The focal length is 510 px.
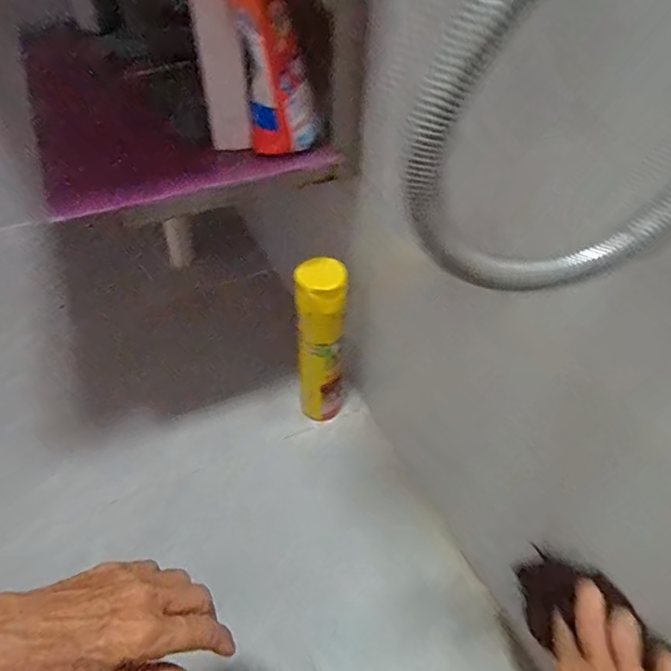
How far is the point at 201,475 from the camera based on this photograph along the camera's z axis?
74.4 centimetres

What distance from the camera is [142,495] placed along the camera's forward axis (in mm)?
725

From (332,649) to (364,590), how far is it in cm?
7.5

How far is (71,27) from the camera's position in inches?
19.36

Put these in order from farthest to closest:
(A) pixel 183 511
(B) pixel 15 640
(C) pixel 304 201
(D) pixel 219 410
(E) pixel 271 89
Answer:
(C) pixel 304 201 → (D) pixel 219 410 → (A) pixel 183 511 → (E) pixel 271 89 → (B) pixel 15 640

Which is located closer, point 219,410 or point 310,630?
point 310,630

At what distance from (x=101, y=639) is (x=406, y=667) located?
426mm

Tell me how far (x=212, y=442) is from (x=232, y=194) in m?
0.482

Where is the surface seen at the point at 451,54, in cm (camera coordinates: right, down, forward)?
(3.1, -7.7, 14.1)

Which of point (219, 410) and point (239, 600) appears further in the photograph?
point (219, 410)

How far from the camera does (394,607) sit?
2.065ft

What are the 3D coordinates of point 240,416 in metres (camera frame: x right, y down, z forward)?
(-0.152, 0.128, 0.807)

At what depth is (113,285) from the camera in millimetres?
993

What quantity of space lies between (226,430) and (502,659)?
46.9 cm

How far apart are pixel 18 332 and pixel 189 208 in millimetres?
401

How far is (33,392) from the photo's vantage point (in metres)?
0.981

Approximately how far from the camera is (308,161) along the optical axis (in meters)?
0.559

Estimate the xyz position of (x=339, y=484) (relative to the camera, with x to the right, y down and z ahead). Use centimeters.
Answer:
(0.5, 21.5, 73.9)

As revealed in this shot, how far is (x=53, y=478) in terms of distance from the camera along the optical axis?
77.0 cm

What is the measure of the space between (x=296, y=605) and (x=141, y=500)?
0.264m

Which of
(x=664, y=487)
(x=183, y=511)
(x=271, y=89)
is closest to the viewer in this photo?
(x=271, y=89)

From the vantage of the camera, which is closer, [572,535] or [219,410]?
[572,535]

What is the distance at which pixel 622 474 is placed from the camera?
60.4 cm
